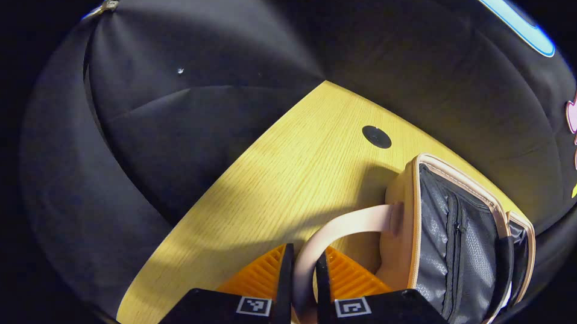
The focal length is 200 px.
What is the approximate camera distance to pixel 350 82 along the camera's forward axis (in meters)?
0.375

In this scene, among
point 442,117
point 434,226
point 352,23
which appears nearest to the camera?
point 434,226

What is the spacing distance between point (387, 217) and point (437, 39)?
0.302 meters

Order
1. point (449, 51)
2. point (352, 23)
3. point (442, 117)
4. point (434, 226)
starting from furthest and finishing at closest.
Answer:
point (442, 117) > point (352, 23) > point (449, 51) > point (434, 226)

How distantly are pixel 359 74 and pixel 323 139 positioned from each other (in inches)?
7.95

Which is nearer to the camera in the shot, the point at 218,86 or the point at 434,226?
the point at 434,226

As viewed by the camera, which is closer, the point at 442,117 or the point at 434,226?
the point at 434,226

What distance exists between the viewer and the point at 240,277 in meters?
0.093

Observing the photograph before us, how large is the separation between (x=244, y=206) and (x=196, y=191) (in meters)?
0.234

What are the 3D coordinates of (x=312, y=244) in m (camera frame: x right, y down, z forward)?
(0.015, 0.066, 0.126)

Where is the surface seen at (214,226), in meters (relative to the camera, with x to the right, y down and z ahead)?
(-0.068, 0.064, 0.159)

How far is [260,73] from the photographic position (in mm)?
354

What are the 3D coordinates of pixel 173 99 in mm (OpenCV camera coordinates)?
(-231, -139, 321)

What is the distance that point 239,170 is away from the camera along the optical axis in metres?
0.205

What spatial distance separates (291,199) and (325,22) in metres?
0.323

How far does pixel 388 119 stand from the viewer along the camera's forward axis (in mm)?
359

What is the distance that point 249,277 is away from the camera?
93 mm

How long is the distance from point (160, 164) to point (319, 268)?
0.386m

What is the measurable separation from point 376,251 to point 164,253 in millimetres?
203

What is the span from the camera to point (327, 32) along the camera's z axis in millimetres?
270

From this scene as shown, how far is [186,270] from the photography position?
12.4 cm

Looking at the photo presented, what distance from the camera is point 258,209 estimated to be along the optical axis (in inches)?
7.08

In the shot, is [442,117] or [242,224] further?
[442,117]
